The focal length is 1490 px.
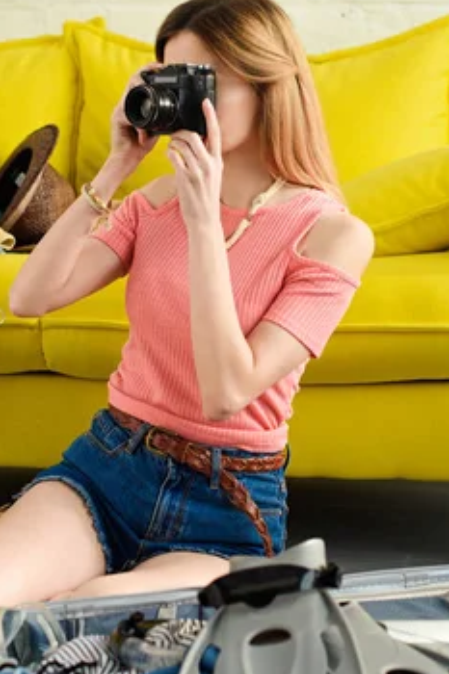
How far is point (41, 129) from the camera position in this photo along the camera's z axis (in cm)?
260

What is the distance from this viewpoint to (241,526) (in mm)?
1633

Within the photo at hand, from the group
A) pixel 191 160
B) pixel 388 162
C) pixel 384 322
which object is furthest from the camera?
pixel 388 162

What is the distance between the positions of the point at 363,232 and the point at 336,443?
60cm

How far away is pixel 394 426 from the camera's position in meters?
2.17

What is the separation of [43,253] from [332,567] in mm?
629

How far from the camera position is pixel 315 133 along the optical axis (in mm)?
1682

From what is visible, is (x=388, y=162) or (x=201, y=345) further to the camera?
(x=388, y=162)

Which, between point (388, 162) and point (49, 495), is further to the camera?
point (388, 162)

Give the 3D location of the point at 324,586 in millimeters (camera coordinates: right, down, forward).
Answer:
(86, 215, 1285)

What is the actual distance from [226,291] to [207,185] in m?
0.11

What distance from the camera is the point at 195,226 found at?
1.48 metres

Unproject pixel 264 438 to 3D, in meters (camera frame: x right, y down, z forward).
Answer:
(0.04, 0.11, 1.65)

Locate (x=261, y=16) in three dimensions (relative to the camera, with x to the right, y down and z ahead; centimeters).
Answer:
(4, -35, 163)

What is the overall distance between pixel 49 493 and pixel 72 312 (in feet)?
1.81

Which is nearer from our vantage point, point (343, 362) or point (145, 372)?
point (145, 372)

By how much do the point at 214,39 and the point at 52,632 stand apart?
0.65 metres

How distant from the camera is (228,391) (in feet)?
4.94

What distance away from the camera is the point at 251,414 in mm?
1654

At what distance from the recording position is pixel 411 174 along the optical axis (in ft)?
7.52

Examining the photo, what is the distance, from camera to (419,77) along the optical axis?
2703 mm

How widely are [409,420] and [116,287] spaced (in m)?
0.47

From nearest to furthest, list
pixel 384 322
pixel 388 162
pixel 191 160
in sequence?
pixel 191 160 < pixel 384 322 < pixel 388 162
